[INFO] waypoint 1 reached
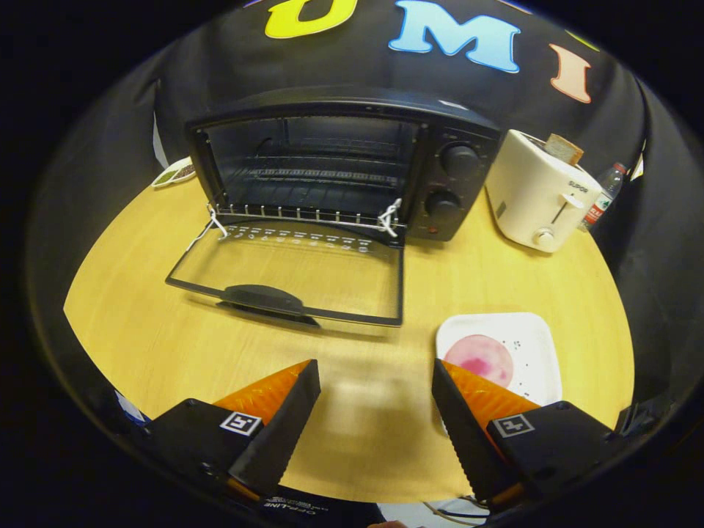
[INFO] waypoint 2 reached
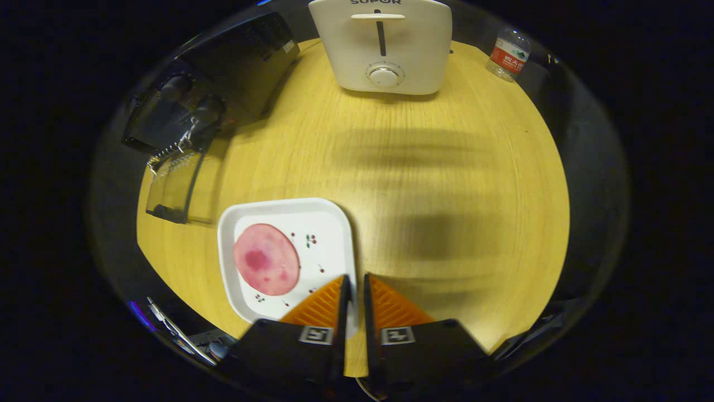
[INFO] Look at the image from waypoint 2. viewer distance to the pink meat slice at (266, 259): 5.9 in
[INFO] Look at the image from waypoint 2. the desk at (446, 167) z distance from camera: 6.1 in
